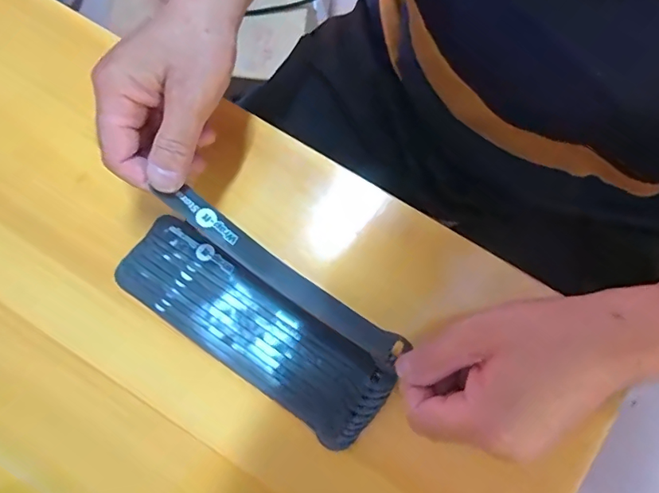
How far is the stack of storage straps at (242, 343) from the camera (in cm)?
34.5
